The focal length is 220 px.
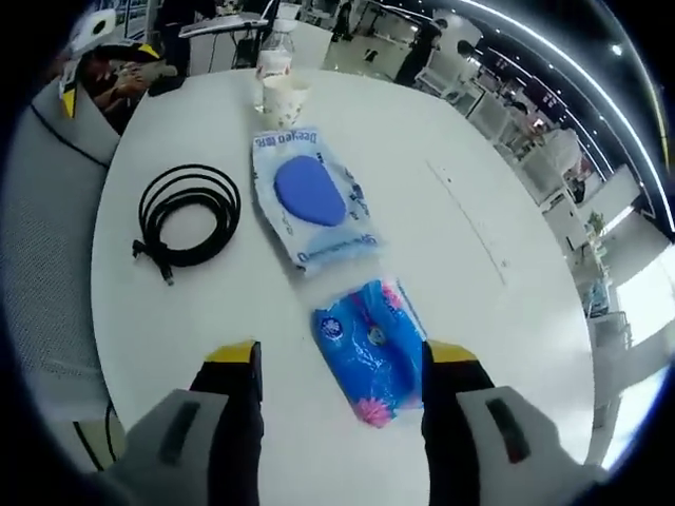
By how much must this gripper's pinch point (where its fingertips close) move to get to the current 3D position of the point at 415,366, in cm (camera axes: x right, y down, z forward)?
(5.3, 4.8, 4.0)

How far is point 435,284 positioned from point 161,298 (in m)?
0.31

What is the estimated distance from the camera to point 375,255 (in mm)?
255

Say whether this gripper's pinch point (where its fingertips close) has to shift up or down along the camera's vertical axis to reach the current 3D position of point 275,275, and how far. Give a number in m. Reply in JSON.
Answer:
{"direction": "up", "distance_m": 0.029}

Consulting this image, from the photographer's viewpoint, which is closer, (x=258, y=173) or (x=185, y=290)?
(x=185, y=290)

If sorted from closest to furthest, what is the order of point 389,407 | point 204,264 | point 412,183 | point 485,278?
point 389,407 → point 204,264 → point 485,278 → point 412,183

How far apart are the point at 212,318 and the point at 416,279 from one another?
0.736 ft

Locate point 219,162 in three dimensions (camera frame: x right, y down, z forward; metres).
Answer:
(-0.162, -0.114, 0.250)

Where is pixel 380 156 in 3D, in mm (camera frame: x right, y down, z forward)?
(67, -159, 358)

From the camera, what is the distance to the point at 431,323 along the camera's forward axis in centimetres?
23.4

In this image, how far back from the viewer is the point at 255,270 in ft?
0.67

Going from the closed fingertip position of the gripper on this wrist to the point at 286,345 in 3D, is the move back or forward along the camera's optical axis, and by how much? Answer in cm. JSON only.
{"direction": "forward", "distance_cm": 5.1}

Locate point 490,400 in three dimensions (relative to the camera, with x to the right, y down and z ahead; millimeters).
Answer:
(51, 52, 50)

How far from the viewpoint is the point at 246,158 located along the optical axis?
0.874 ft

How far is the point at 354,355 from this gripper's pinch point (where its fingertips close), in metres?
0.06

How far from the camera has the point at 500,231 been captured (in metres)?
0.39

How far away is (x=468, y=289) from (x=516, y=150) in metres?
2.30

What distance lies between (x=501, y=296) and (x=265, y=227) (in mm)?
369

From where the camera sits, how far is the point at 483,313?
266 mm

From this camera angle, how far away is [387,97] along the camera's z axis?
21.35 inches

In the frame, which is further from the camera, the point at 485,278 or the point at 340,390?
the point at 485,278

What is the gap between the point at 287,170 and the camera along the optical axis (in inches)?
10.11

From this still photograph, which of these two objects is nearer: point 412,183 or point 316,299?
point 316,299

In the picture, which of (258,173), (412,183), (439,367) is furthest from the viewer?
(412,183)

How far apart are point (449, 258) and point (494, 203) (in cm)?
28.1

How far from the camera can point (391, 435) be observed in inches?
6.18

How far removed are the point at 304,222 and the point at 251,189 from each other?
0.265 ft
